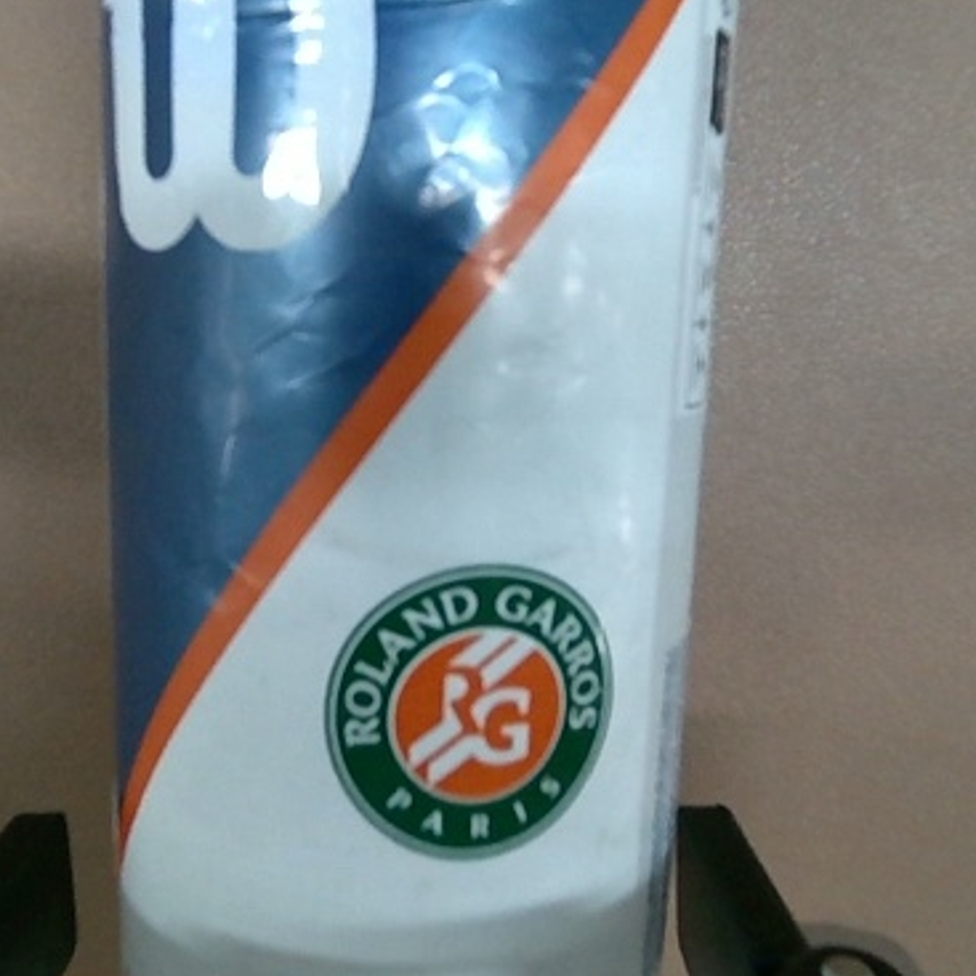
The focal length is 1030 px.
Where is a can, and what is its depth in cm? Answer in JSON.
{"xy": [410, 482], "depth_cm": 9.6}
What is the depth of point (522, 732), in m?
0.103
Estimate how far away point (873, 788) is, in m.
0.183
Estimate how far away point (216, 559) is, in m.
0.101
